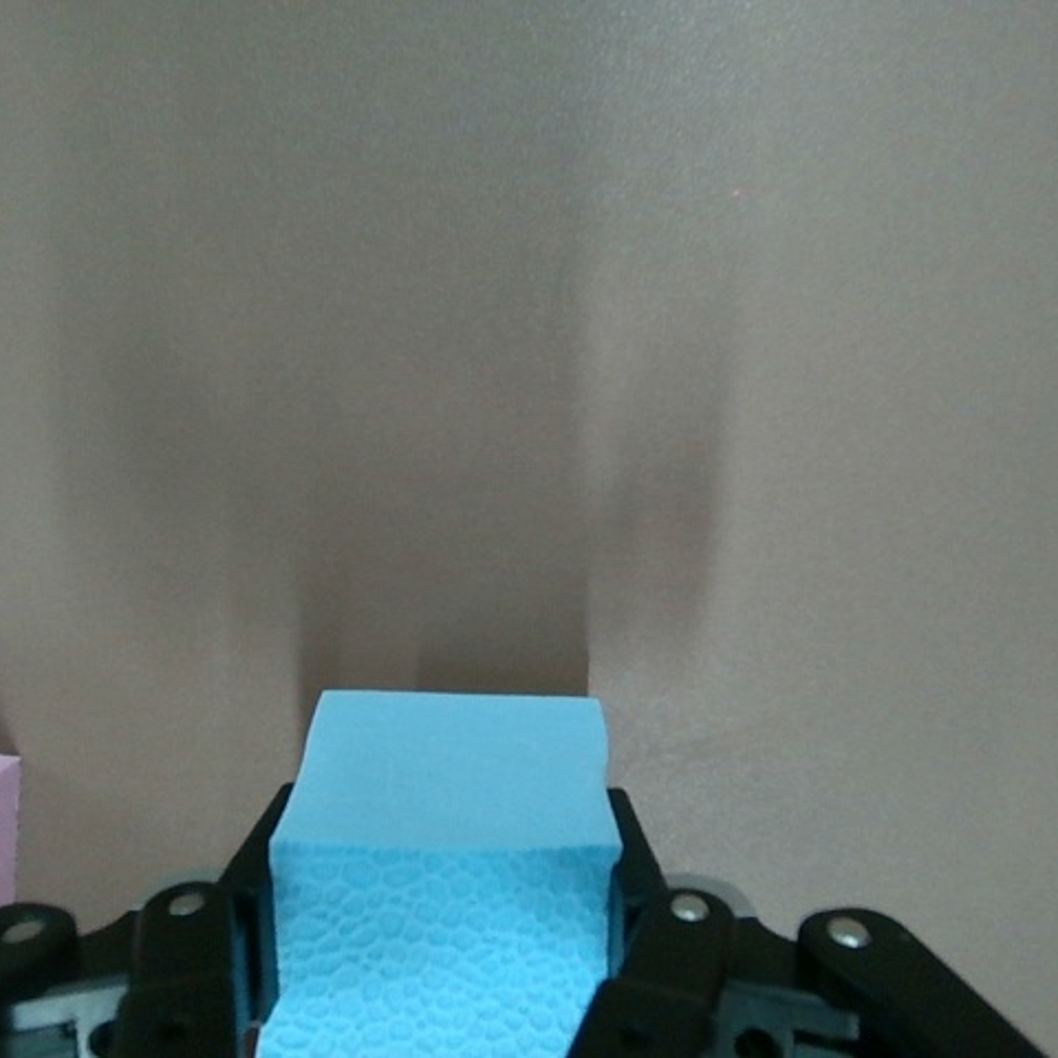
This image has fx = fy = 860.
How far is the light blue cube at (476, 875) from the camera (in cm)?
12.8
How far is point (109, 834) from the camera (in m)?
0.202
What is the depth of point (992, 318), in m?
0.179
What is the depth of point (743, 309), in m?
0.180
